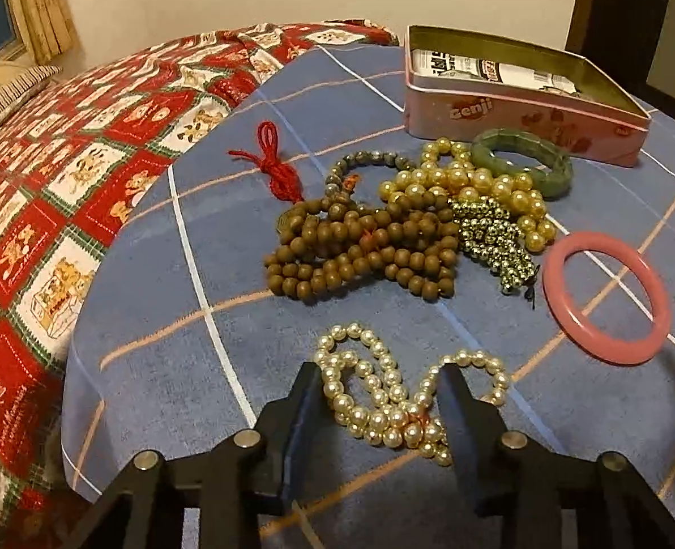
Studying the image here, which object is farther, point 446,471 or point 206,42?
point 206,42

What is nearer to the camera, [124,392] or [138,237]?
[124,392]

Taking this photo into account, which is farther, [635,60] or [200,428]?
[635,60]

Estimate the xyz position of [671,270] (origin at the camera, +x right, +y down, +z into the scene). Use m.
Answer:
(0.198, -0.004, 0.137)

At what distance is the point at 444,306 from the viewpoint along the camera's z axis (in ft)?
0.47

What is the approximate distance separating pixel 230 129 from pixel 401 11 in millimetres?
1323

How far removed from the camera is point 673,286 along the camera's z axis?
130mm

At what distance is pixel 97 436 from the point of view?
0.363ft

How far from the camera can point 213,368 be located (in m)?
0.13

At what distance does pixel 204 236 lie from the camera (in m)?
0.17

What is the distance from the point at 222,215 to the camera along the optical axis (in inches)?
7.24

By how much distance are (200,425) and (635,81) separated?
10.733 feet

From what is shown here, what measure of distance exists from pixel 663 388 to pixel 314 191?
0.21m

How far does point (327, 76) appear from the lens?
294mm

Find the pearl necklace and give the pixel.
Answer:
(403, 392)

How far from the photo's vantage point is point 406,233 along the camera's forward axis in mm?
148

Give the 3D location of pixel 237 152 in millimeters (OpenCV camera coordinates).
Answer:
(-67, -79, 213)

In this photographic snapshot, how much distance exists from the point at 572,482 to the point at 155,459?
0.10 meters
